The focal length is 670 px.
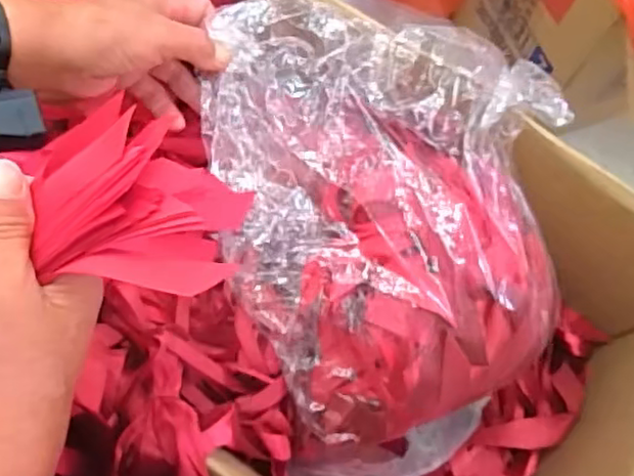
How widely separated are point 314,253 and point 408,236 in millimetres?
65

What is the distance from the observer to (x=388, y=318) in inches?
17.71

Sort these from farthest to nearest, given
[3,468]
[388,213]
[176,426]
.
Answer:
[388,213], [176,426], [3,468]

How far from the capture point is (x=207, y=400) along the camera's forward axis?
1.526ft

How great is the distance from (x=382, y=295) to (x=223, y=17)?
23.1 centimetres

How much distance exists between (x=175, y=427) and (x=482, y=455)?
0.320 meters

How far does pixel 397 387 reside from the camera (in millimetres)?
464

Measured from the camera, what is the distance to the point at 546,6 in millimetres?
700

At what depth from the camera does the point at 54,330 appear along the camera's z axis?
0.263 m

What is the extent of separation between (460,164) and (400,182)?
0.040 m

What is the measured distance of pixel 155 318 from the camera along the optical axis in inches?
18.36

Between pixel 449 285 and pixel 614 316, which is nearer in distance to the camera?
pixel 449 285

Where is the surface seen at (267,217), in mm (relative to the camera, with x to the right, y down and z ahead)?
(-37, -14, 481)

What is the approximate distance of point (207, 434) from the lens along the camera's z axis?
0.423 m

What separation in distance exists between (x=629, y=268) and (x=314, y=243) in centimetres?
26.5

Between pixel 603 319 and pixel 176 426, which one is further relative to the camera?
pixel 603 319

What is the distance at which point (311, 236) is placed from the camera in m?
0.470

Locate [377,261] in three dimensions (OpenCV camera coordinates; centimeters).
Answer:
(4.0, 1.6, 45.6)

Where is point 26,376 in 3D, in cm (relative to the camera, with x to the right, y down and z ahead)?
(-11.4, 5.4, 24.9)

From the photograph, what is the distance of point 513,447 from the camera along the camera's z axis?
23.33 inches

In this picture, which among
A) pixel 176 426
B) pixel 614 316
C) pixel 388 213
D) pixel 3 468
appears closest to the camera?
pixel 3 468

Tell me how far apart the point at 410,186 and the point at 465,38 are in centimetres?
11.0

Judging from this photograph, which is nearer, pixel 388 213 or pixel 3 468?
pixel 3 468
